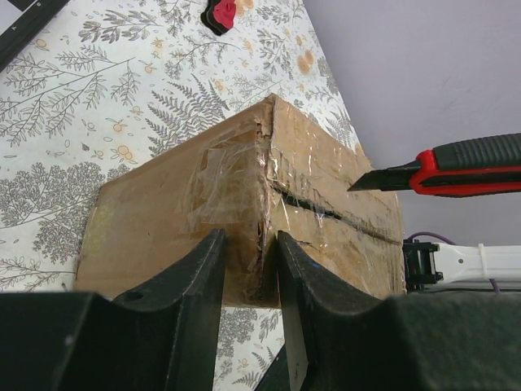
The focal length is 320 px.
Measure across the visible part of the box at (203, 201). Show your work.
Actual span ≈ 25.3 cm
Opposite edges: (97, 201), (396, 201)
Span in the image = 396 - 97 = 299 px
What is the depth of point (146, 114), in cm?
35.5
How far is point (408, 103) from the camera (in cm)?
69.5
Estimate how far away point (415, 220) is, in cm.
82.8
